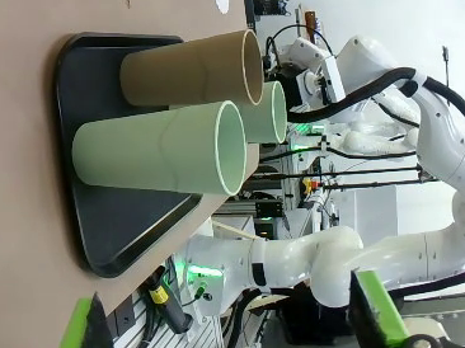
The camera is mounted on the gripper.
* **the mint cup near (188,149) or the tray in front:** the mint cup
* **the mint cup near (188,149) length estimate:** 17.2 cm
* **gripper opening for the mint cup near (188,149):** 7.1 cm
